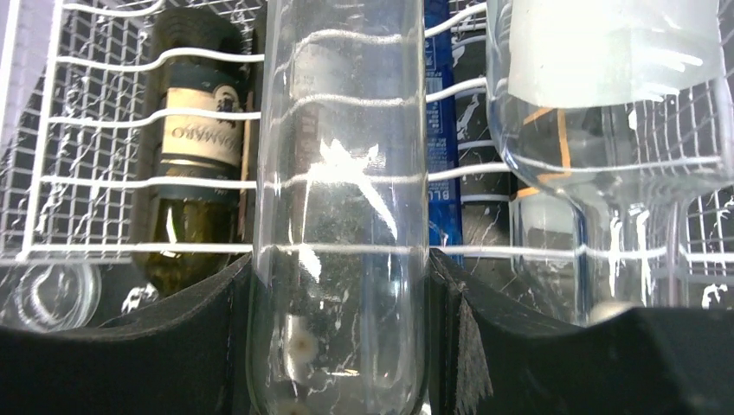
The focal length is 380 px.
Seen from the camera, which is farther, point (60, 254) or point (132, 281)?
point (132, 281)

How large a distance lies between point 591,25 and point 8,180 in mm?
321

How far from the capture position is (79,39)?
10.04 inches

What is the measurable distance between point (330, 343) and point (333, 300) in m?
0.01

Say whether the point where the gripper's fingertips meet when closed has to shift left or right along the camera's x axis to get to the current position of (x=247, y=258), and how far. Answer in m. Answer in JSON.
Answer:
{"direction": "left", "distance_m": 0.033}

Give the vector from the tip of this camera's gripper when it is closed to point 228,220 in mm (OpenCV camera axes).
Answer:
(-99, -11, 137)

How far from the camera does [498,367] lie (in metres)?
0.07

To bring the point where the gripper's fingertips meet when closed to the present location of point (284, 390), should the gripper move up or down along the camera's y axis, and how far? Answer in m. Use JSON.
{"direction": "down", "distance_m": 0.034}

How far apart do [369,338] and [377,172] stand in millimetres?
55

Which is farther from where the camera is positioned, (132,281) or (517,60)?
(132,281)

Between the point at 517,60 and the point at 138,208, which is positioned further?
the point at 138,208

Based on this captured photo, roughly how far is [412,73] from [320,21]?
41mm

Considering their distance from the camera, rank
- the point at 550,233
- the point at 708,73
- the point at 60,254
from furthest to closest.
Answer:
the point at 60,254, the point at 550,233, the point at 708,73

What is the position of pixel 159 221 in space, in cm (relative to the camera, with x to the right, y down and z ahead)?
(-14.9, 0.8, 26.8)

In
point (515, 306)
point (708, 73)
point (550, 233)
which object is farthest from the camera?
point (550, 233)

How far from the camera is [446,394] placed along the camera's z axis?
110 mm

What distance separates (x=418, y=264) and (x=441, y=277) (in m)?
0.01

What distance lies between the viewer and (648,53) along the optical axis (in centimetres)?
15.0

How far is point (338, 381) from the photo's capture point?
0.11 metres

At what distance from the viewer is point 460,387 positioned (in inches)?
3.86

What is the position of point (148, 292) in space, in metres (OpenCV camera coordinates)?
(-0.207, 0.077, 0.352)

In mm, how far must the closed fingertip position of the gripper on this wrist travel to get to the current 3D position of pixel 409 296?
36

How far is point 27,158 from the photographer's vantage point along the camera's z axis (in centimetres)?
22.9

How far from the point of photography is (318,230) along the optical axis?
12.1cm

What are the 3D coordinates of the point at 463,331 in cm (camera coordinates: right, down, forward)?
(2.4, 3.0, 9.4)

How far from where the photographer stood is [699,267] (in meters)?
0.24

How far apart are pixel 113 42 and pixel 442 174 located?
262 millimetres
